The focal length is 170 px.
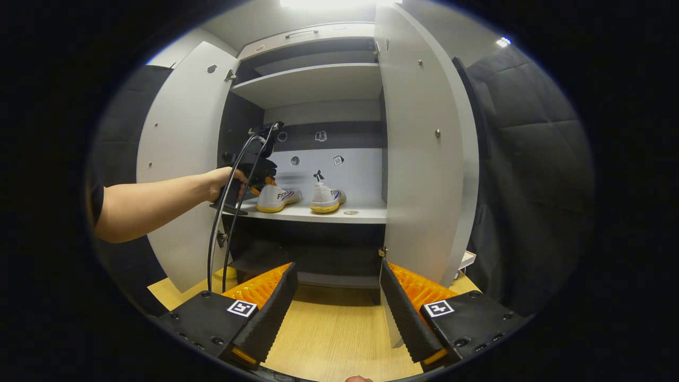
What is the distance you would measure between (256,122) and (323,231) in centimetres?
56.8

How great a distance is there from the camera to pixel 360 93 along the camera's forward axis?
51.5cm

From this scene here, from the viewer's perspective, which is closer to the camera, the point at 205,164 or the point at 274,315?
the point at 274,315

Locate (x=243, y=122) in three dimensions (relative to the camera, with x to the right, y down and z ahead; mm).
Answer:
(-356, -301, 490)

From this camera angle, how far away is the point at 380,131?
596 mm

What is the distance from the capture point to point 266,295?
3.33 inches

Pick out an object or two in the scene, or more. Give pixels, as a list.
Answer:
- wooden floor [329,334]

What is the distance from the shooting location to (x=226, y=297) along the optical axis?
64mm

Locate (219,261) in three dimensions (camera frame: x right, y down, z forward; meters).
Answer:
(-0.358, 0.222, 0.371)

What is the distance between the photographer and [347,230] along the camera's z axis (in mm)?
619

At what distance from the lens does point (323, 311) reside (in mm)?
372

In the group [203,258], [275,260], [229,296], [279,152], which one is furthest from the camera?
[279,152]

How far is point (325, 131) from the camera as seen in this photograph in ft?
2.013

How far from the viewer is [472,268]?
2.468 feet

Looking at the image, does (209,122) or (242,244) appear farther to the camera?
(242,244)

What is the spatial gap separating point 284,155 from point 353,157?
0.278 m

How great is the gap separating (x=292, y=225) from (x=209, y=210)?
331 millimetres

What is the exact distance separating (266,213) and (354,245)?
0.346m
